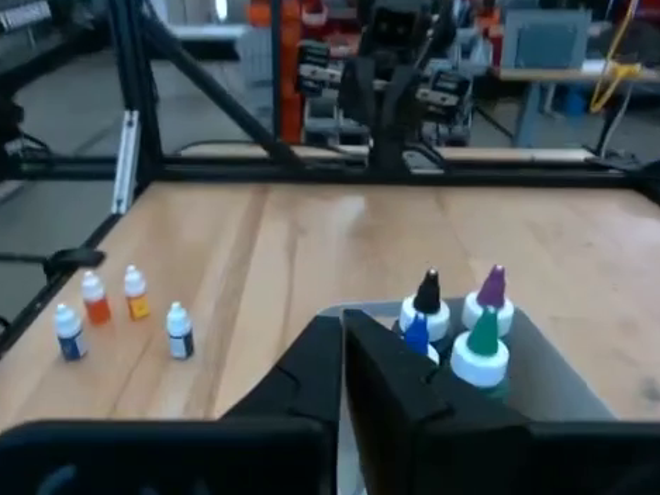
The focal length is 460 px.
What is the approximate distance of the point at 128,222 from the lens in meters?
0.566

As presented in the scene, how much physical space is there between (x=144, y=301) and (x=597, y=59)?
2.428 metres

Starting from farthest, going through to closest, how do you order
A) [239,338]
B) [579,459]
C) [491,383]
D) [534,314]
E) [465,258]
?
[465,258], [534,314], [239,338], [491,383], [579,459]

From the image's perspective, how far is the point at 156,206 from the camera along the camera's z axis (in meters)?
0.610

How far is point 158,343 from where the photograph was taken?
0.375 meters

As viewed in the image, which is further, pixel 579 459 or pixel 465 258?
pixel 465 258

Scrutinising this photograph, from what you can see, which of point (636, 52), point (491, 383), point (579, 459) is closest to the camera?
point (579, 459)

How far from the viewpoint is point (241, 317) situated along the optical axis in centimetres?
41.2

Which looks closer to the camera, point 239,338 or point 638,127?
point 239,338

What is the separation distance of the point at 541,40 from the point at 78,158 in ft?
6.693

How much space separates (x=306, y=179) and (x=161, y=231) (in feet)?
0.772

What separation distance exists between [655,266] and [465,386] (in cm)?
55.0

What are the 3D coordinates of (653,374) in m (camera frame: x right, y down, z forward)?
(0.250, 0.099, 0.370)

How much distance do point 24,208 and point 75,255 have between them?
7.921ft

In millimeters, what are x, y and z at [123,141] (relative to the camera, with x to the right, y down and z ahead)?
(-288, -148, 612)

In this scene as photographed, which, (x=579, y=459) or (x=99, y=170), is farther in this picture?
(x=99, y=170)

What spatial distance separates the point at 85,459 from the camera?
0.034 m

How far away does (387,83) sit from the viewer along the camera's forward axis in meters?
0.472

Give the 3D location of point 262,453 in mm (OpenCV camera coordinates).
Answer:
(-5, 16, 35)

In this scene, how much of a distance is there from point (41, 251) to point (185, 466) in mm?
2380

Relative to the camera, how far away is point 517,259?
51.5cm

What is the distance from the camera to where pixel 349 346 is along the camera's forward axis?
0.089 metres

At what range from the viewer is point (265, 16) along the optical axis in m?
2.353
